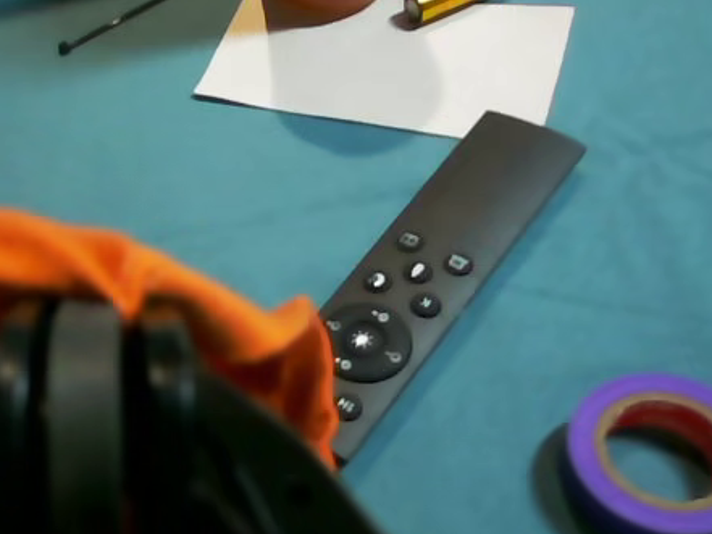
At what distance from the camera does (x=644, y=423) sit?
299mm

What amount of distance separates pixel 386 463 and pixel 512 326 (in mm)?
67

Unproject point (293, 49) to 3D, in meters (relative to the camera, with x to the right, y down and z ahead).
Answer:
(-0.030, -0.094, 0.407)

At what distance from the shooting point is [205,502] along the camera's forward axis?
0.273 feet

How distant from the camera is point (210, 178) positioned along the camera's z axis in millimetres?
361

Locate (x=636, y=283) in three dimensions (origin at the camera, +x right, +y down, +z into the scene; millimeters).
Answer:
(91, 7, 338)

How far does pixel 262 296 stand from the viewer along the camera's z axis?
1.071ft

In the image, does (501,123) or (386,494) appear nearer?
(386,494)

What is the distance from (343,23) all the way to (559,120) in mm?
103

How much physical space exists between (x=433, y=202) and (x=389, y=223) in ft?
0.057

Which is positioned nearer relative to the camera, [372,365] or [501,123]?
[372,365]

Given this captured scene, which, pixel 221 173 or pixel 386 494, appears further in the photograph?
pixel 221 173

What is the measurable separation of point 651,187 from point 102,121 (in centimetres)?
21.4

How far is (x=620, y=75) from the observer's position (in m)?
0.399

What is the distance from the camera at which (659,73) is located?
40.0 cm

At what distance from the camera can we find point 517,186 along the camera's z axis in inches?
13.85

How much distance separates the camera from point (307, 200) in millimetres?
355

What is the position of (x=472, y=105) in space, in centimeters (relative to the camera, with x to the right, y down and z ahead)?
(4.2, -6.2, 38.7)

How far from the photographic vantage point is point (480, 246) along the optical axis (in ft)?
1.091

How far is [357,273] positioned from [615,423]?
93 millimetres

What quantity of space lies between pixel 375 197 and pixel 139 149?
9.9cm
